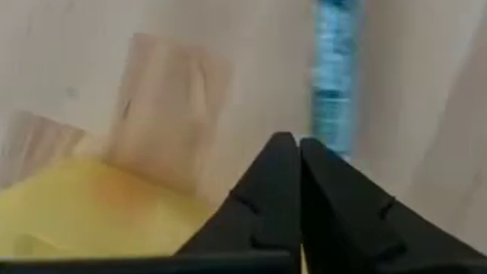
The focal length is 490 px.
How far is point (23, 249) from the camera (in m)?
0.16
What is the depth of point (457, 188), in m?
0.22
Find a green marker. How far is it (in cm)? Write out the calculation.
Position in the image: (338, 23)
Edges: (315, 17), (362, 18)
Span in pixels = sqrt((362 - 315)^2 + (18 - 17)^2) = 47 px
Actual span ≈ 1.8 cm
Distance = focal length * actual span / span in pixels = 490 * 1.8 / 47 = 18.8 cm
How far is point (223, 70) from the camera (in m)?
0.21
